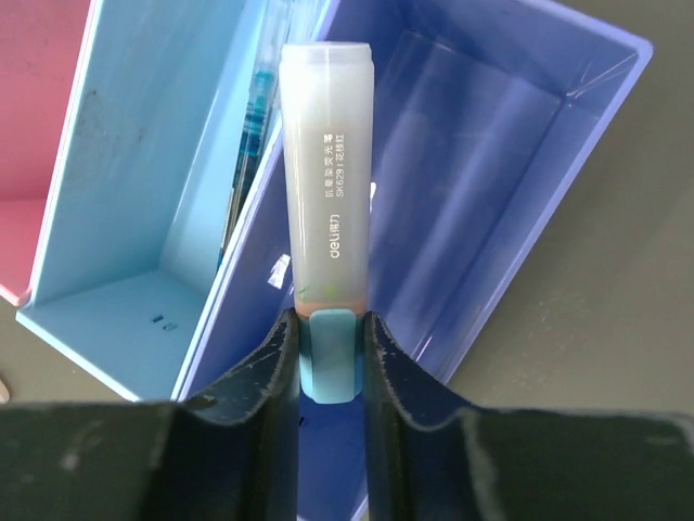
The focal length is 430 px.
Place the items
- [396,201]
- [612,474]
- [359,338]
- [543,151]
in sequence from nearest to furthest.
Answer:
[612,474]
[359,338]
[543,151]
[396,201]

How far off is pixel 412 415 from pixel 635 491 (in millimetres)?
37

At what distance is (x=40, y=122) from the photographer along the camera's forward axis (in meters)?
0.21

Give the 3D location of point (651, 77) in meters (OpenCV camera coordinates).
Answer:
(0.109, -0.067, 0.150)

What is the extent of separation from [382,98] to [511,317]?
107mm

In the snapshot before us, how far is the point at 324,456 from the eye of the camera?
0.544 feet

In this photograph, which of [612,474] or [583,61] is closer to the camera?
[612,474]

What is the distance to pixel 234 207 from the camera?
20.3cm

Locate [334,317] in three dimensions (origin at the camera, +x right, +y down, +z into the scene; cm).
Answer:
(-0.4, 1.6, 12.6)

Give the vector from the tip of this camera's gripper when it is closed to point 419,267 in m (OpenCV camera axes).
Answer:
(0.035, -0.019, 0.037)

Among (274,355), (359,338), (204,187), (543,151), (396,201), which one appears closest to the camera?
(274,355)

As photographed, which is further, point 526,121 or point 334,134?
point 526,121

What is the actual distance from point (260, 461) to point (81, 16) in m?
0.23

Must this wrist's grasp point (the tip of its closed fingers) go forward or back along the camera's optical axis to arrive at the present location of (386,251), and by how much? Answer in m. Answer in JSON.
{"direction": "forward", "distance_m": 0.039}

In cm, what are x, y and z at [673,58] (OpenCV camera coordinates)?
(11.4, -7.2, 14.7)

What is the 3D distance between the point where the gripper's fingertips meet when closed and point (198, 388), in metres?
0.06

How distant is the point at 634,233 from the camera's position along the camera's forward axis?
16.1 centimetres

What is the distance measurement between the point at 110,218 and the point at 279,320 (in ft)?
0.34

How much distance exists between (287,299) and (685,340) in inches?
6.37

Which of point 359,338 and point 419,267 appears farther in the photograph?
point 419,267

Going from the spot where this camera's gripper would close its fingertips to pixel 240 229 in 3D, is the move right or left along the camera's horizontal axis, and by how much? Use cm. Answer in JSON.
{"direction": "left", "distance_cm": 2.9}

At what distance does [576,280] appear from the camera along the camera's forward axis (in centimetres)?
17.1

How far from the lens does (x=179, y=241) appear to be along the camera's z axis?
0.732ft

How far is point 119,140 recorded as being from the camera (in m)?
0.16

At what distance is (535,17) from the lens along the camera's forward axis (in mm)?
101

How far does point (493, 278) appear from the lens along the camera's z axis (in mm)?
124

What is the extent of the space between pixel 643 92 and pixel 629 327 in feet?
0.29
